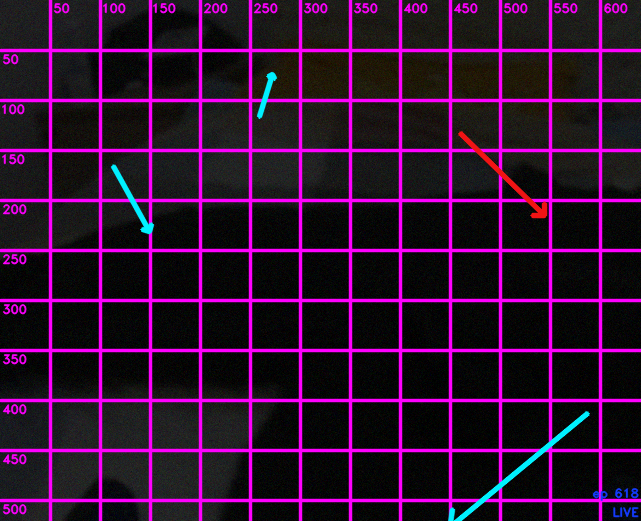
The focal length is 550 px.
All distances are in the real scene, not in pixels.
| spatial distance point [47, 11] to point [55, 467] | 118 cm |
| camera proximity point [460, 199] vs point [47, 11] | point [460, 199] |
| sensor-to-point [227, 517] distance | 27 cm |
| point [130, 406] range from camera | 41 cm |
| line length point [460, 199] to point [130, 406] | 40 cm |
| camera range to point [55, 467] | 36 cm |
